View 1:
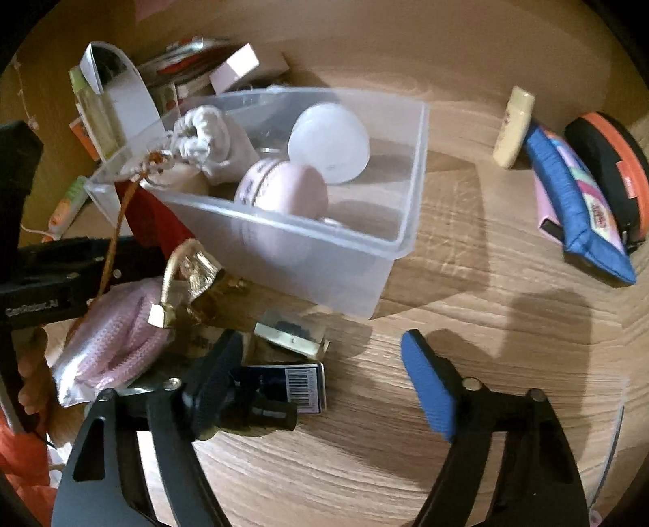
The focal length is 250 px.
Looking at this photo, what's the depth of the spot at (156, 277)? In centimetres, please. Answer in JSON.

{"value_cm": 10.9}

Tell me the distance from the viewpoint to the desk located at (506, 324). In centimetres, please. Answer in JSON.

{"value_cm": 12.8}

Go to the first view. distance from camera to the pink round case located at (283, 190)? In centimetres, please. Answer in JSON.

{"value_cm": 11.5}

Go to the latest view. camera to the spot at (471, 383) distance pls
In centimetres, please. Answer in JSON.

{"value_cm": 6.8}

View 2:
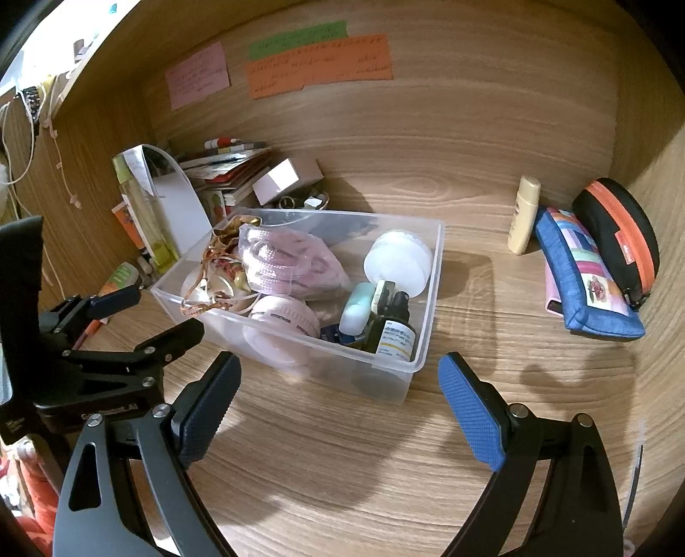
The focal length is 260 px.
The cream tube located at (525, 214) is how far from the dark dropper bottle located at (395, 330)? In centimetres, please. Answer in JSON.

{"value_cm": 22.3}

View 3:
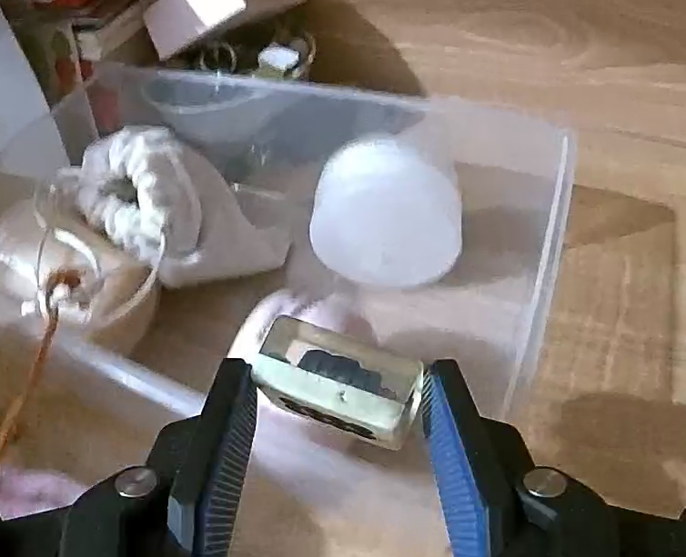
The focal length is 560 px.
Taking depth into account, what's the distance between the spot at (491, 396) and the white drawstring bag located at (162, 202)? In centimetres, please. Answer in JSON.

{"value_cm": 15.2}

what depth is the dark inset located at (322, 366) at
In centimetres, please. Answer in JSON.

{"value_cm": 11.9}

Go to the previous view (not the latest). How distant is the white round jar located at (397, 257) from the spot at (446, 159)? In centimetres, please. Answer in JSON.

{"value_cm": 17.0}

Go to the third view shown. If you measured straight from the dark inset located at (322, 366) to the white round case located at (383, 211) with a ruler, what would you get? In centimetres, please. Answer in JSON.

{"value_cm": 12.0}

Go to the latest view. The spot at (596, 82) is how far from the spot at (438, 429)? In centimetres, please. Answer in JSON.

{"value_cm": 28.0}

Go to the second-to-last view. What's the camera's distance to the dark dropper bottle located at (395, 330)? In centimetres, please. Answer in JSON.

{"value_cm": 19.3}

